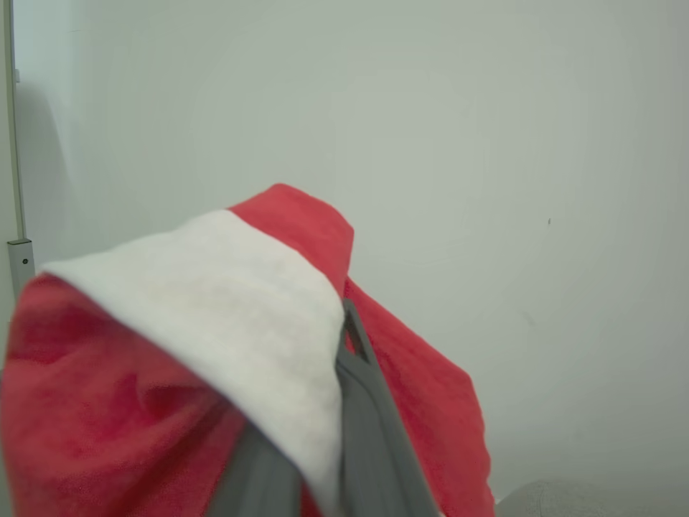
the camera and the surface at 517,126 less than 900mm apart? yes
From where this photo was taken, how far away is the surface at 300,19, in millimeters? 615mm
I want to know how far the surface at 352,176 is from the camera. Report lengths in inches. 24.7in
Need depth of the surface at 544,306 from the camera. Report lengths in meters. 0.553m
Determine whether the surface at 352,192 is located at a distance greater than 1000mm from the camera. no
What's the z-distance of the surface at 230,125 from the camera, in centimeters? 69.3cm
